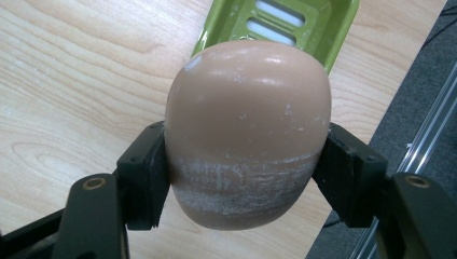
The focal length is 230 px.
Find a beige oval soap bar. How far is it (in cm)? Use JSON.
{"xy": [248, 124], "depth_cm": 7.3}
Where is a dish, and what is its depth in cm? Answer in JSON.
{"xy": [280, 25], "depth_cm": 18.5}
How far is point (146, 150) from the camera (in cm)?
7.7
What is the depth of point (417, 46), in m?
0.198
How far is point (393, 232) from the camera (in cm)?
6.5
